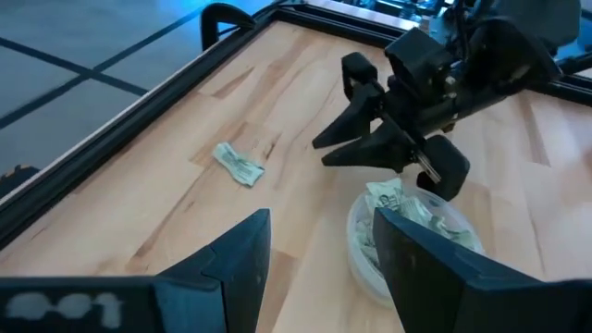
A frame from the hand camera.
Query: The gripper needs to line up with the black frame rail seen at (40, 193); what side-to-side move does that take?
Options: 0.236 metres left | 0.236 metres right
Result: 0.236 metres left
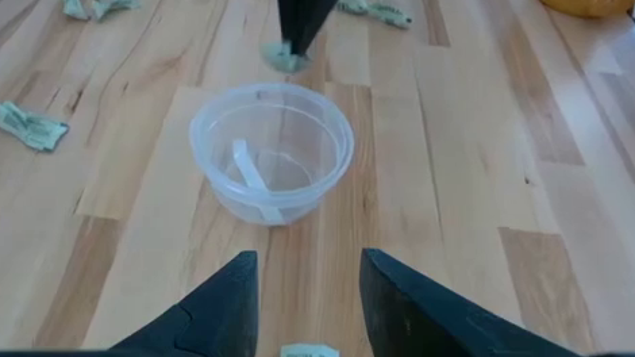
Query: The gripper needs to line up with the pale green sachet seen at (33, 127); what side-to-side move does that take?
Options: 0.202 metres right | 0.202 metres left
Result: 0.202 metres left
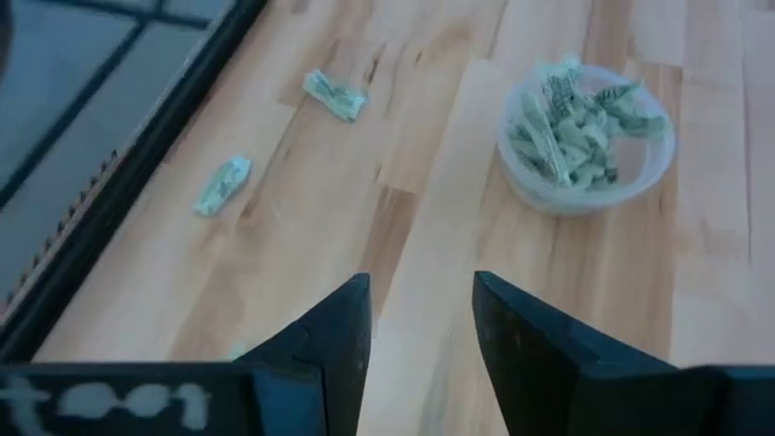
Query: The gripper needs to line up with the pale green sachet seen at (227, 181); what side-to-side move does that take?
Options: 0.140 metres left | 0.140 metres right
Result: 0.140 metres left
